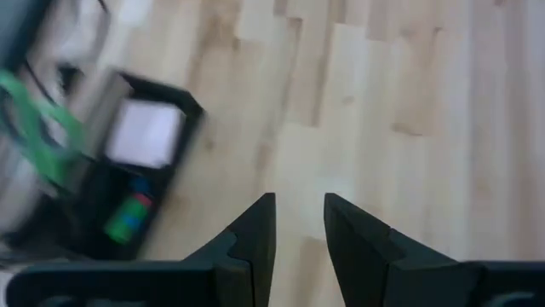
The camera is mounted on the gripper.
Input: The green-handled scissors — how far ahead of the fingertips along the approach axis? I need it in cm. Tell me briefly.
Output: 11.2 centimetres or so.
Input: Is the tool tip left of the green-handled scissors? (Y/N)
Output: N
